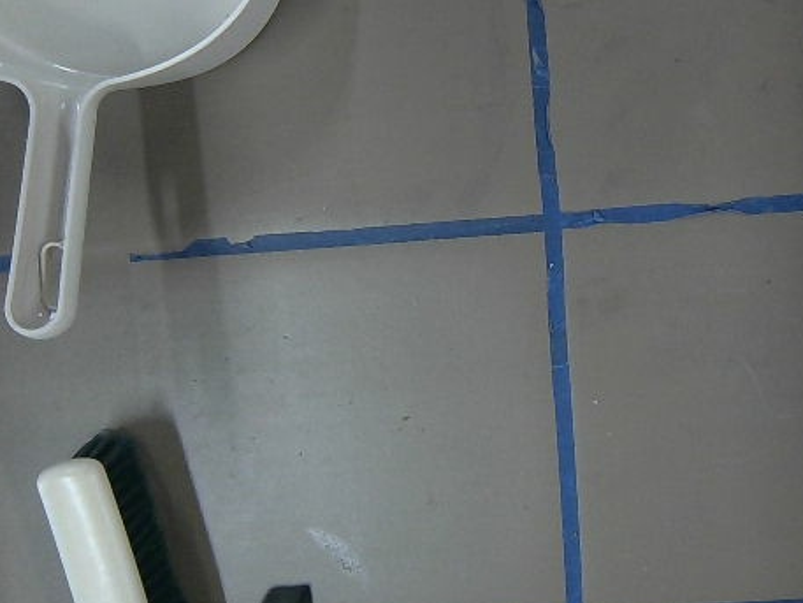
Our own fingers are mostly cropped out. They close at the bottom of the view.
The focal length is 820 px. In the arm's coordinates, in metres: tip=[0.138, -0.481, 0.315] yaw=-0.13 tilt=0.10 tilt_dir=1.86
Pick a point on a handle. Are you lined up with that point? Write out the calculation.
Handle: pixel (41, 305)
Where the gripper would land: (540, 390)
Offset right in the image ≈ -0.248 m
Offset up in the image ≈ 0.058 m
Image right, in the arm's axes = (cos(yaw), sin(yaw)) = (cos(-0.13), sin(-0.13)) = (0.992, -0.130)
Image up, in the arm's axes = (-sin(yaw), cos(yaw)) = (0.130, 0.992)
Move = offset right * image right + offset up * image up = -0.248 * (0.992, -0.130) + 0.058 * (0.130, 0.992) = (-0.238, 0.090) m
Target = tip + move = (0.138, -0.481) + (-0.238, 0.090) = (-0.100, -0.391) m
Distance to move = sqrt((-0.238)^2 + 0.090^2) = 0.254 m
Lined up (within 0.02 m)? 0.254 >= 0.02, so no
